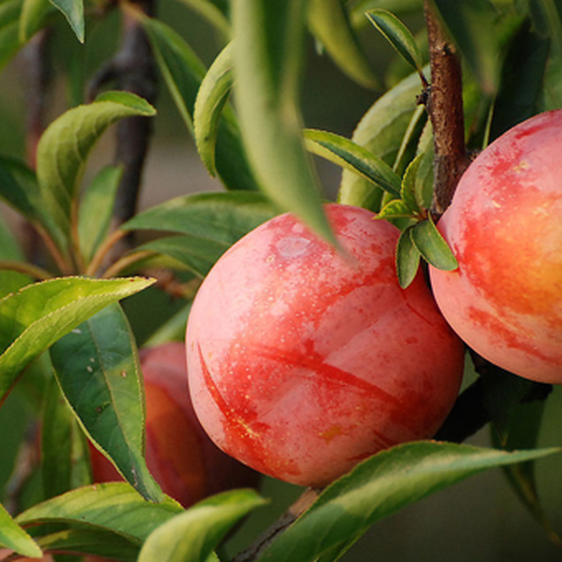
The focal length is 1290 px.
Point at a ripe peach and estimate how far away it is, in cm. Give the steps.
Pixel: (316, 351)
Edges: (187, 338), (461, 364)
Apparent span = √((461 - 187)² + (364 - 338)²) = 275 px
Physical span ≈ 5.2 cm
Distance from the camera = focal length · physical span / apparent span = 1290 · 5.2 / 275 = 24.4 cm
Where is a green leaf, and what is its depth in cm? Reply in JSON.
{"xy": [23, 344], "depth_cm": 25.6}
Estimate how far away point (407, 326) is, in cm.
24.4
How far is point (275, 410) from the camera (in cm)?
24.4
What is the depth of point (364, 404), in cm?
24.1
